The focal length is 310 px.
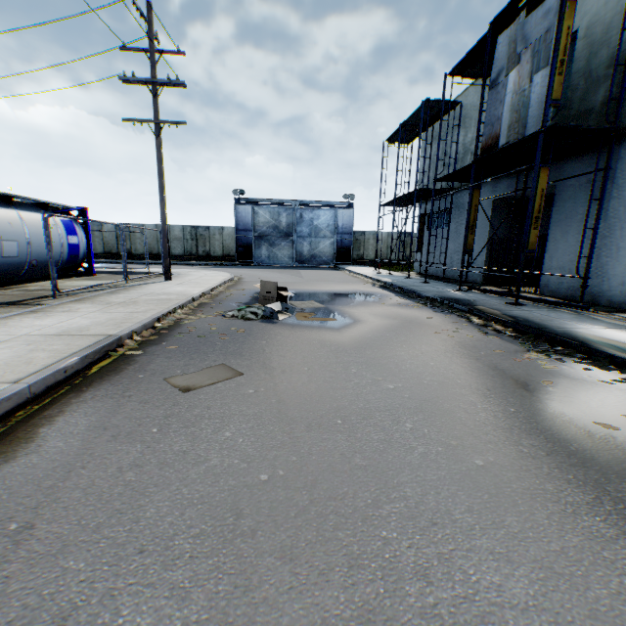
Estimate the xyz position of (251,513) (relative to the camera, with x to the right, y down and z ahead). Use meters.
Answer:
(-0.39, 1.27, 1.98)

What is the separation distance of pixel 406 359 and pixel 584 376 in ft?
7.91

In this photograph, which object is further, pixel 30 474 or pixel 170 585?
pixel 30 474

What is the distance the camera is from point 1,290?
934cm

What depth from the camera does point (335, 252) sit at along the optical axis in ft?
103

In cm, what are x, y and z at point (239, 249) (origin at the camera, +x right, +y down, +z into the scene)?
(-723, -618, 3066)

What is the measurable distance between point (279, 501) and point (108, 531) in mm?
1005

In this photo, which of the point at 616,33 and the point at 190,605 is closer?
the point at 190,605

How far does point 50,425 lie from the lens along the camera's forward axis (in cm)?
287

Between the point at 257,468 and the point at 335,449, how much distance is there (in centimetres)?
66

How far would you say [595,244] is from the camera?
9805 millimetres

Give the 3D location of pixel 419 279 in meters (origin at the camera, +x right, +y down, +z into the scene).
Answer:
(5.82, -1.85, 17.16)

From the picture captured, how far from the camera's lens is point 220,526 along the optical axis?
1.88 meters

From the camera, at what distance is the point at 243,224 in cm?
3022

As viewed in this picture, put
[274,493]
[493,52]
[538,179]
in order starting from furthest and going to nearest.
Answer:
[493,52]
[538,179]
[274,493]

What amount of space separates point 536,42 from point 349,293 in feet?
29.3

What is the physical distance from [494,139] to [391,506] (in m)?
12.2

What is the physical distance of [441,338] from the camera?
20.1ft

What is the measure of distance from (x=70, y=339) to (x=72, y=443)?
2.82 m

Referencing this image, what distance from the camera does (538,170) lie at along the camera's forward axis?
844 cm

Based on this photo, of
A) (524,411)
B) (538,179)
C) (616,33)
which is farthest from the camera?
(616,33)

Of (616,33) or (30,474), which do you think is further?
(616,33)

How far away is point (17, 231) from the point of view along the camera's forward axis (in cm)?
1022
